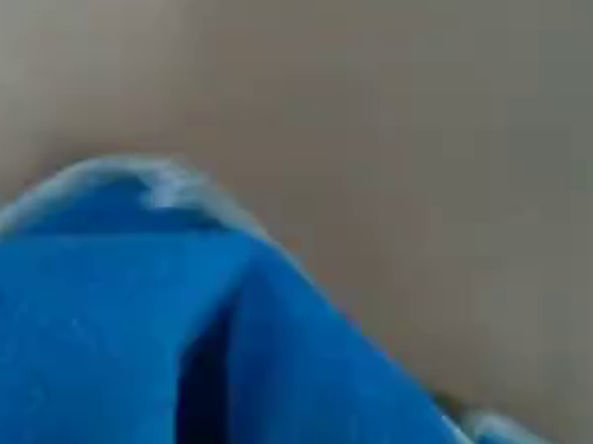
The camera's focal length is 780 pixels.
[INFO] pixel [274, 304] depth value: 15.3 cm
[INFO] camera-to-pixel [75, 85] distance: 14.0 cm
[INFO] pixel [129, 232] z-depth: 15.0 cm
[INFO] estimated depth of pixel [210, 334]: 14.7 cm
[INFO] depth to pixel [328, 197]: 15.4 cm
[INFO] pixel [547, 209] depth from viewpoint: 16.0 cm
